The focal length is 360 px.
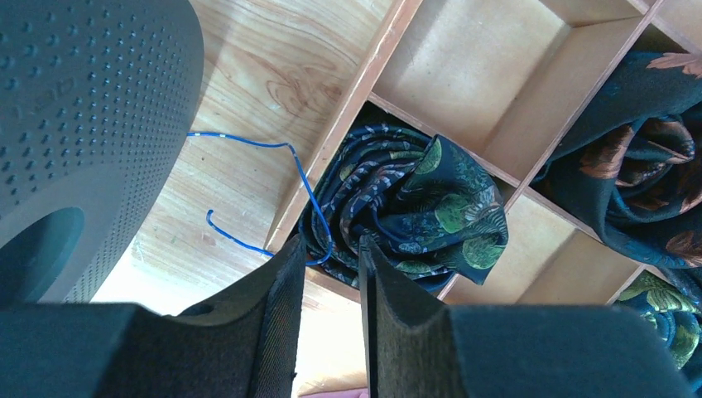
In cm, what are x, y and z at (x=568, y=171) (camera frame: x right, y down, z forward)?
(9.8, -1.1, 15.8)

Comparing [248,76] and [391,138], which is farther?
[248,76]

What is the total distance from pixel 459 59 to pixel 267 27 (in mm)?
100

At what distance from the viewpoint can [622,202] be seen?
16.0 centimetres

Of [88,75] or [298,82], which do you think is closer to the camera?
[88,75]

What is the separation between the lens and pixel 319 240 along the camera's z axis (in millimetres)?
169

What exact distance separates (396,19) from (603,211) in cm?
11.5

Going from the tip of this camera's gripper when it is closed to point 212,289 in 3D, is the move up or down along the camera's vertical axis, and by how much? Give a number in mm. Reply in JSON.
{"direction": "down", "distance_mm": 40}

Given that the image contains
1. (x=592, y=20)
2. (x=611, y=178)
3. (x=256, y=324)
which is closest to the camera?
(x=256, y=324)

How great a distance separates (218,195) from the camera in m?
0.20

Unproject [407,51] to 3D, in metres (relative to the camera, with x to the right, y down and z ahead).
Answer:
(0.031, -0.075, 0.183)

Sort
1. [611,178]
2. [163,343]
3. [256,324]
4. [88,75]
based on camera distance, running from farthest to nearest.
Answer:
[611,178] > [88,75] > [256,324] > [163,343]

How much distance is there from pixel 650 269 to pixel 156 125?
0.24 m

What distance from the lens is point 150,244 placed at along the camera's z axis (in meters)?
0.21

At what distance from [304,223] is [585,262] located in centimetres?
16.8

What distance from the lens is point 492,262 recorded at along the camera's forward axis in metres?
0.15

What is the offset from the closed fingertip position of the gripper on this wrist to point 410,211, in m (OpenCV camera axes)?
(0.033, -0.013, 0.007)

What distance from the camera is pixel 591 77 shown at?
0.15 metres

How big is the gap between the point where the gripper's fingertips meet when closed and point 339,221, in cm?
1.3

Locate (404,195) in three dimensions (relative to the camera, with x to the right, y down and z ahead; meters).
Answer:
(0.025, -0.001, 0.155)

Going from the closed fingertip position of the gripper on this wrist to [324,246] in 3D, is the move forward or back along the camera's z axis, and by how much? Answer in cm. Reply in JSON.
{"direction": "forward", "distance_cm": 2.1}

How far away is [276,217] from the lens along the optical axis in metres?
0.19

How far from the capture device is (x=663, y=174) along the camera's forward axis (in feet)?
0.57

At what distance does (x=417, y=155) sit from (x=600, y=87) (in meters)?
0.08

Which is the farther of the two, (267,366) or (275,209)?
(275,209)

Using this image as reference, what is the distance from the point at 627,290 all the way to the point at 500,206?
0.11m

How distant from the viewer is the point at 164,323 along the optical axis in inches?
1.53
